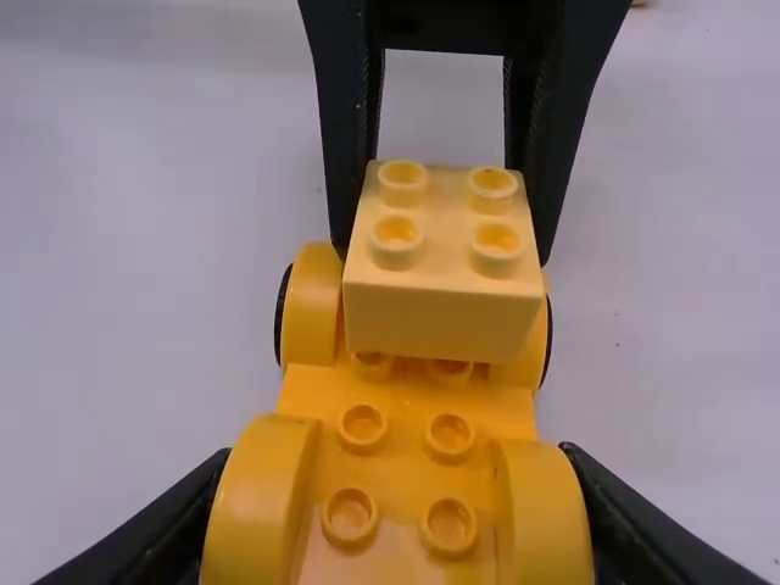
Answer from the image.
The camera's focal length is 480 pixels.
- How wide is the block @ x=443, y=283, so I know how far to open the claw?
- about 3.2cm
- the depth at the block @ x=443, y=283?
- about 7.8cm
